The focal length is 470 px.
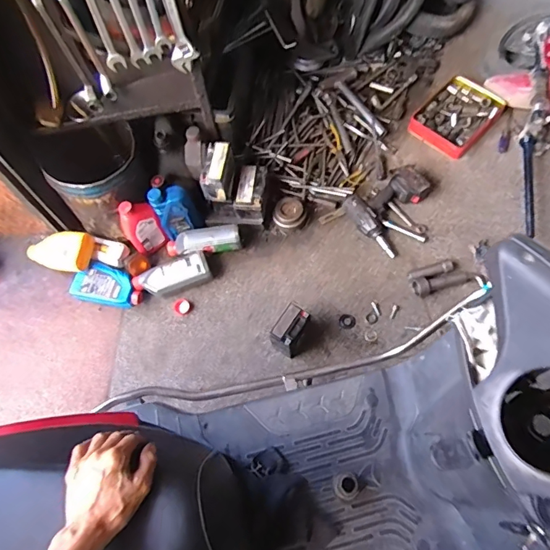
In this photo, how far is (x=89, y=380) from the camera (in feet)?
4.445

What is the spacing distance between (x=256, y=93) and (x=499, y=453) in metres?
1.465

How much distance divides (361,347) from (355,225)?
384 millimetres

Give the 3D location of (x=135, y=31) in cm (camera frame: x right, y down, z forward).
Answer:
(-32.1, -55.8, 107.4)

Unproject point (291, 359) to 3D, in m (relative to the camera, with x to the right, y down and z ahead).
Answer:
(0.046, 0.241, 1.329)

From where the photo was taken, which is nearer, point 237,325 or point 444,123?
point 237,325

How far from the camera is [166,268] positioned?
141.2 centimetres

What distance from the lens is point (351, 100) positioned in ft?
5.401

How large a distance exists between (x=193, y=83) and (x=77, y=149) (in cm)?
39.8

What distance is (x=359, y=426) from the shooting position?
3.057 ft

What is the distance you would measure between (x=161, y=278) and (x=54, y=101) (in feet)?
1.801

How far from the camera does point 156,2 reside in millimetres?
1020

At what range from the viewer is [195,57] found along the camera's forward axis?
1.121m

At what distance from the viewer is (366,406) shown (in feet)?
3.122

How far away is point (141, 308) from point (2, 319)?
438 millimetres

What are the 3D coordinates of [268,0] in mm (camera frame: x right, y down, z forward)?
(-20, -860, 1470)

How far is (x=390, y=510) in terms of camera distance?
863mm

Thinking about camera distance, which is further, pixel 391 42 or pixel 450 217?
pixel 391 42

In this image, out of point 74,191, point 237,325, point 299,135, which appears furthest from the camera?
point 299,135

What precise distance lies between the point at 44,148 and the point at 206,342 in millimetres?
704

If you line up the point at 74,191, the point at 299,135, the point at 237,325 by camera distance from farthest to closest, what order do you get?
the point at 299,135 > the point at 237,325 > the point at 74,191

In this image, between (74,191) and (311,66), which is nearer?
(74,191)

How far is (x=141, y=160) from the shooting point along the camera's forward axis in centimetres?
132.8
